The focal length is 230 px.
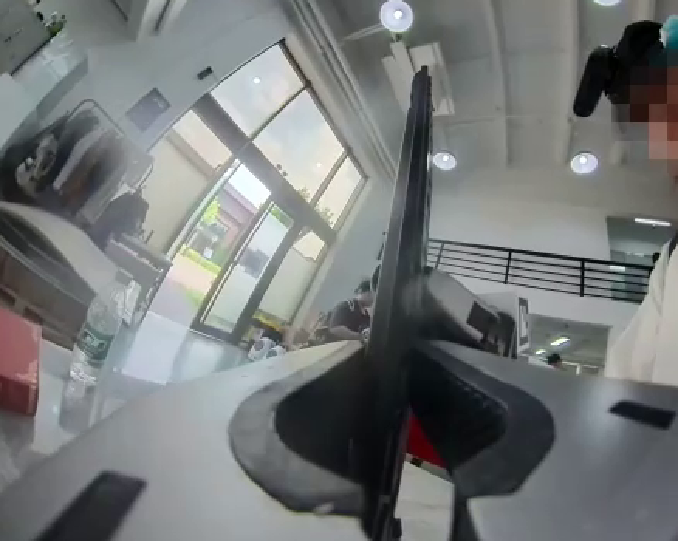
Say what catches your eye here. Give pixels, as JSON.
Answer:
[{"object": "clear plastic bottle", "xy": [92, 347]}]

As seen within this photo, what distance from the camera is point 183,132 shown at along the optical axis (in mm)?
2619

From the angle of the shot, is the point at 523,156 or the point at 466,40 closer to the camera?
the point at 466,40

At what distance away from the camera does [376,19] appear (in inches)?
113.02

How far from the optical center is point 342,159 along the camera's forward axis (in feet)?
16.046

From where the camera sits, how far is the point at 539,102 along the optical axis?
2.932 m

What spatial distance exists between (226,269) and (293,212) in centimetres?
152.1

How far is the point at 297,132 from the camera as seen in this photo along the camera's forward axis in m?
3.886

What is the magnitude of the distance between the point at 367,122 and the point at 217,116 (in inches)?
115.23

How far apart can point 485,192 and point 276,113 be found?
5.200 metres

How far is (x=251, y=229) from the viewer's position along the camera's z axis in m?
3.706

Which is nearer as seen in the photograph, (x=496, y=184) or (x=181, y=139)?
(x=181, y=139)

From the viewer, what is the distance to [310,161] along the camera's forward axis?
14.014 feet

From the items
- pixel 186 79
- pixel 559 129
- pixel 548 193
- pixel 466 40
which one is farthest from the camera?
pixel 548 193

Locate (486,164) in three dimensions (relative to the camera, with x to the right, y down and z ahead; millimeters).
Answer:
(3888, -2763, 5002)

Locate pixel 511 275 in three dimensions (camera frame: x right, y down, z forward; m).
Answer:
(3.346, 0.218, 3.870)

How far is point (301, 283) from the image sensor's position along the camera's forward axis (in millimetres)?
4743

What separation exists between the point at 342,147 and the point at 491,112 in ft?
11.437
